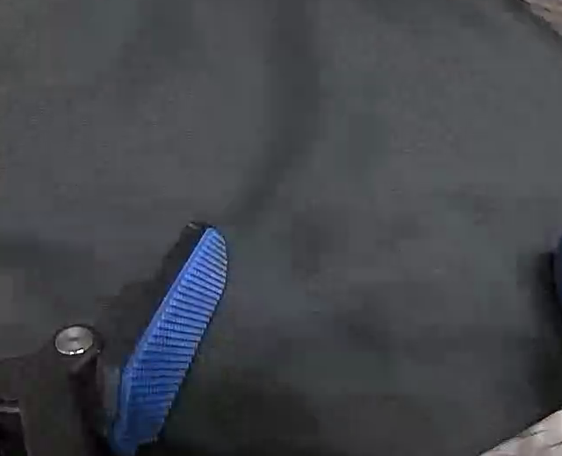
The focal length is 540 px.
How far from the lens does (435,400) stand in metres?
0.13

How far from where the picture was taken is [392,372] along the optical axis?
0.14m

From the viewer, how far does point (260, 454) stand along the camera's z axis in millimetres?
129

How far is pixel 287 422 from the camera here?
132mm

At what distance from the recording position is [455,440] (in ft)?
0.42

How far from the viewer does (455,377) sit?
0.13 metres
